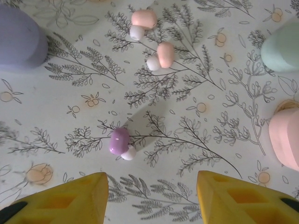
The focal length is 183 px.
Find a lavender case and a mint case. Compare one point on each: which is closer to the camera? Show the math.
Lavender case: pixel (18, 37), depth ≈ 11.8 cm
Mint case: pixel (282, 46), depth ≈ 15.4 cm
Compare the depths: 11.8 < 15.4
Answer: lavender case
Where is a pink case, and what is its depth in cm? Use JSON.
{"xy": [286, 140], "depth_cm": 15.6}
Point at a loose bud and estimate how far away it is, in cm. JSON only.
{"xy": [120, 141], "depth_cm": 14.1}
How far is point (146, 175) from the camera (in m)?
0.156
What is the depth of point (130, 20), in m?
0.157
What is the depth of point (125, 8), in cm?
15.7
